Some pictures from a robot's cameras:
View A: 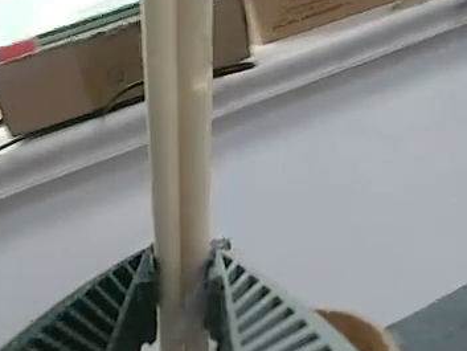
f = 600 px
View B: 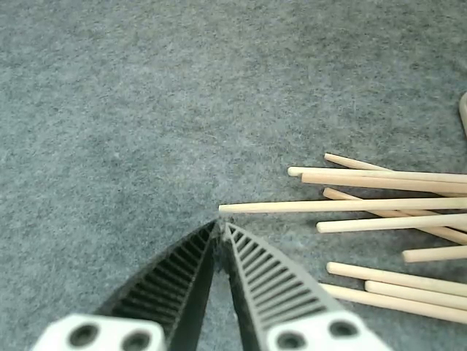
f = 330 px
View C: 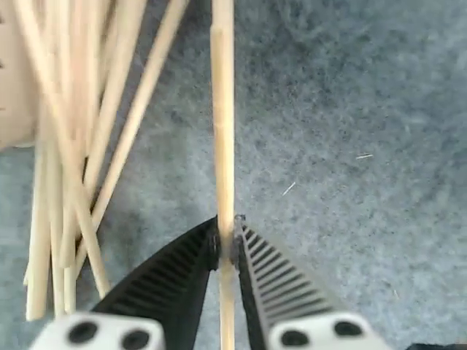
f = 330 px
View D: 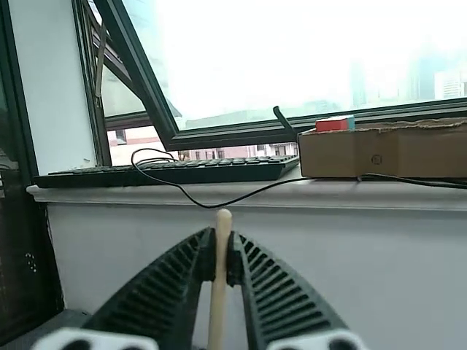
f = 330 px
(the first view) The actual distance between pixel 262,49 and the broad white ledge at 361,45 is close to 7.7 centimetres.
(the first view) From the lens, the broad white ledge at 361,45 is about 46.2 centimetres away.
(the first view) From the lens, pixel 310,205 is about 51.1 centimetres away.
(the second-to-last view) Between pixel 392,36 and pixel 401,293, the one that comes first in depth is pixel 392,36.
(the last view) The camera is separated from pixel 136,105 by 101.9 centimetres.
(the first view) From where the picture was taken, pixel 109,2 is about 73.0 centimetres away.
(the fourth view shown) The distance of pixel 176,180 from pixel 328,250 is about 21.3 centimetres.
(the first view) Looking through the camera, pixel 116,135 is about 40.2 centimetres away.
